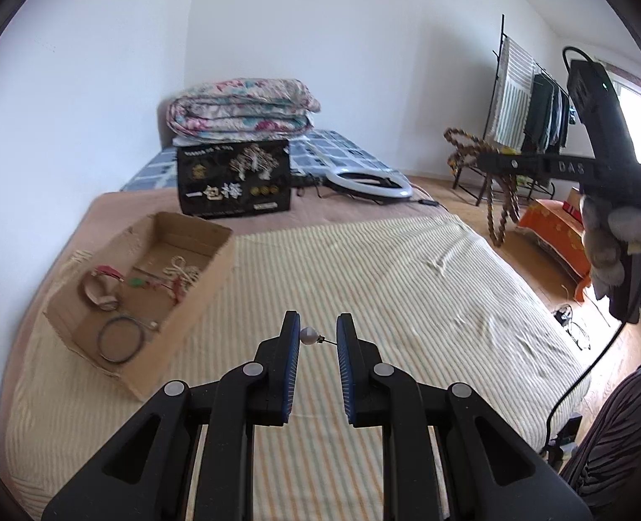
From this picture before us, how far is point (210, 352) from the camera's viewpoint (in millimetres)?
257

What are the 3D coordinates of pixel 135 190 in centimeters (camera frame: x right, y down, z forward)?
(-54.7, -20.5, 59.8)

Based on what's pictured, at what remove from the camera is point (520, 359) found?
0.279 metres

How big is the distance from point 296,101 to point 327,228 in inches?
34.29

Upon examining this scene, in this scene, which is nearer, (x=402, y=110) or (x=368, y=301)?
(x=368, y=301)

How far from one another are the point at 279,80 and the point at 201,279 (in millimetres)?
1151

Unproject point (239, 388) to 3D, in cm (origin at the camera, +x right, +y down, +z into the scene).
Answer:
(-2.5, 4.0, 6.9)

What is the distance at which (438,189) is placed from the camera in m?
1.876

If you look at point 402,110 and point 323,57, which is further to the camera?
point 402,110

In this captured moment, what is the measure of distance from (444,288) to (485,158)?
0.258 m

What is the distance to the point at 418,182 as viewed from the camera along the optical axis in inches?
75.52

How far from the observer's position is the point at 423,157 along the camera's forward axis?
6.402 ft

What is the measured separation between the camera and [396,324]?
32.3 cm

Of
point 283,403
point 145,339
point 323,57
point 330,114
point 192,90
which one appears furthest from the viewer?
point 330,114

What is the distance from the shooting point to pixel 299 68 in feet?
4.316

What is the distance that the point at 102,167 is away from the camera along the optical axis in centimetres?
49.2

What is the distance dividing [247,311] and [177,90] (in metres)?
1.472

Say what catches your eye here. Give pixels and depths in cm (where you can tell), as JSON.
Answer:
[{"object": "folded floral quilt", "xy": [240, 108], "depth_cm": 100.9}, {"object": "clothes rack", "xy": [524, 104]}, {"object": "cardboard box", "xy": [207, 292], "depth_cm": 29.5}, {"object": "pearl earring", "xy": [308, 335], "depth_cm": 11.4}, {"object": "black snack bag", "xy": [234, 179], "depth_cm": 47.5}, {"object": "ring light", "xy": [370, 184]}]
